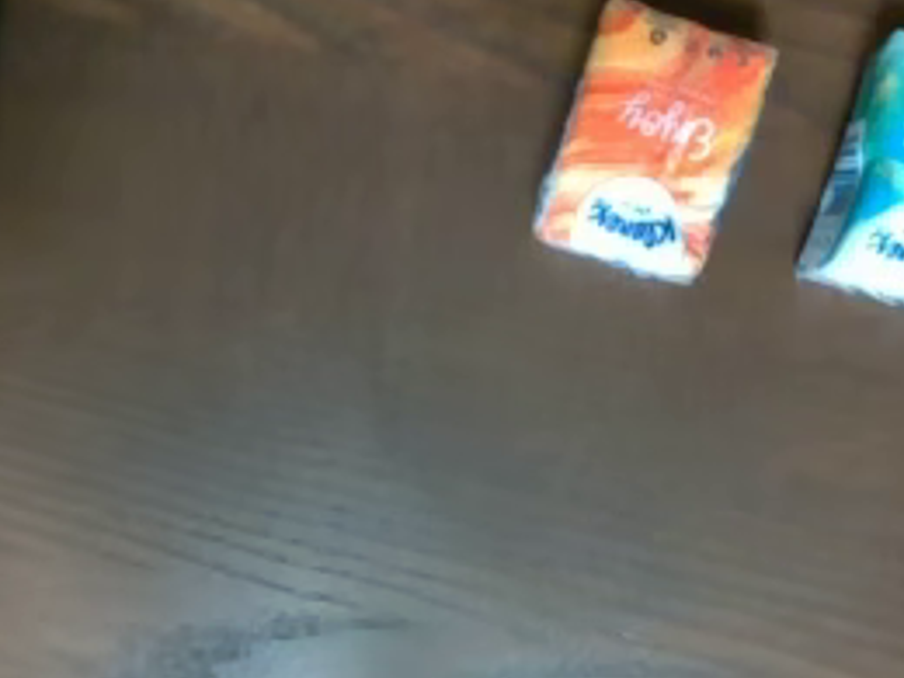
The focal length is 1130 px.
**Question:** 10 cm of clearance, enough for the orange packet?
**Answer:** Yes

